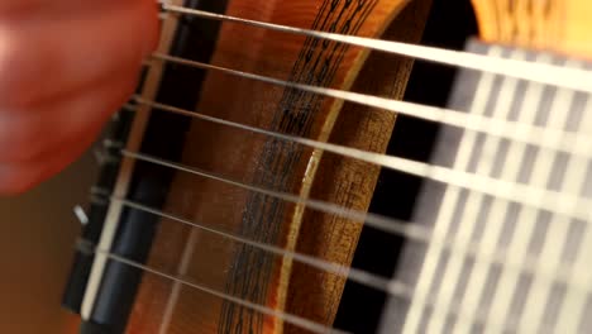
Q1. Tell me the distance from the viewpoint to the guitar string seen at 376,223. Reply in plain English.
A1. Depth: 223 millimeters.

